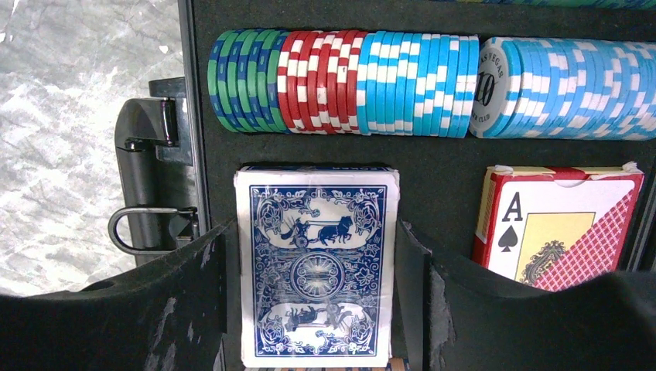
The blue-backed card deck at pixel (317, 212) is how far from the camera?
133 millimeters
